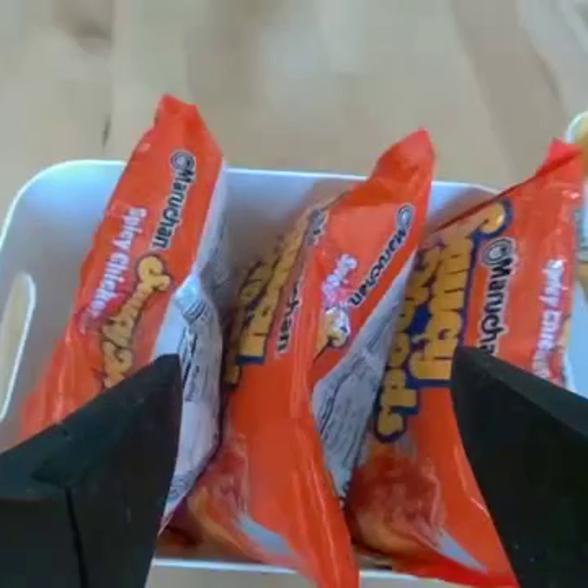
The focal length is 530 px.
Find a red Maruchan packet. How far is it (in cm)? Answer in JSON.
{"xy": [320, 293], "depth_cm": 15.7}
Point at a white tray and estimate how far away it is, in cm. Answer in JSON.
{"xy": [59, 203], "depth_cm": 20.9}
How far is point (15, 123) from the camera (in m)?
0.31
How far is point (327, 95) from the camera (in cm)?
33.1
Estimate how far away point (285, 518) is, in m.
0.14
